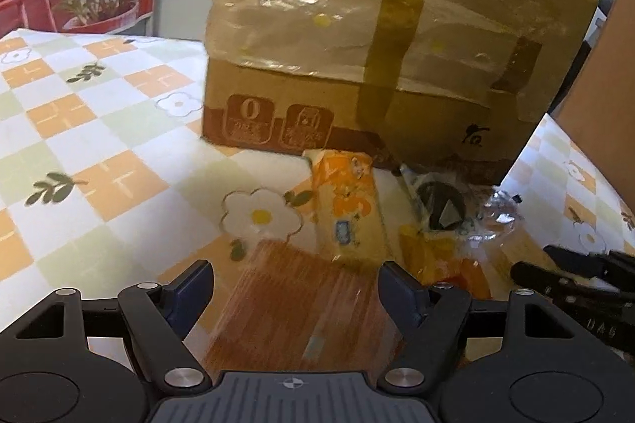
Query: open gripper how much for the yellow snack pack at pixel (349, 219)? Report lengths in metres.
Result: 0.040 metres.
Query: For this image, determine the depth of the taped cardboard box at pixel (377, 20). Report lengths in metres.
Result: 0.222 metres.
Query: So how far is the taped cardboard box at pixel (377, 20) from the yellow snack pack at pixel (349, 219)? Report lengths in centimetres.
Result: 12.9 centimetres.
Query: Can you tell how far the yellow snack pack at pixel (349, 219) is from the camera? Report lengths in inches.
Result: 9.1 inches.
